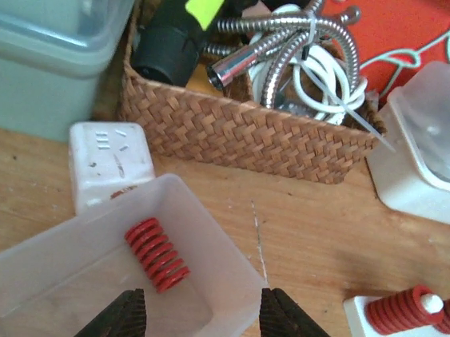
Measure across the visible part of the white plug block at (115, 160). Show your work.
Actual span: about 5.8 cm
Edges: (70, 169), (149, 154)
Apparent span = sqrt((149 - 70)^2 + (169 - 154)^2) = 80 px
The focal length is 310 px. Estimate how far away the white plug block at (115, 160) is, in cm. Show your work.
Distance = focal length * actual span / apparent span = 310 * 5.8 / 80 = 22.5 cm
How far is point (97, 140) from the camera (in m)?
0.228
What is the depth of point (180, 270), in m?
0.227
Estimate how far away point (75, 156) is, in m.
0.219
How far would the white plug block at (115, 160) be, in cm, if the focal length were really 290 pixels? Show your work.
Distance = focal length * actual span / apparent span = 290 * 5.8 / 80 = 21.0 cm
